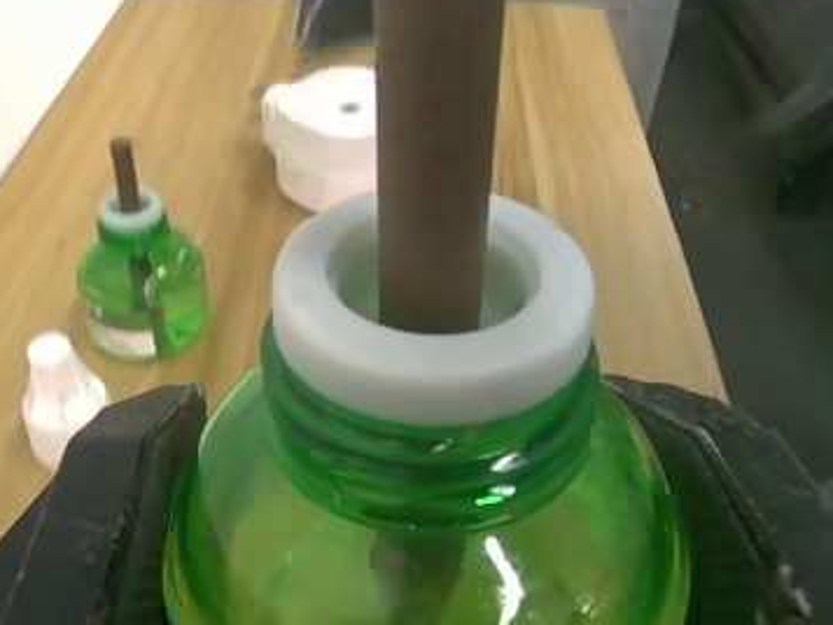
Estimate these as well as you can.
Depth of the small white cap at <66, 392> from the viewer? 10.7 inches
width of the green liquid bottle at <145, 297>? 1.6 inches
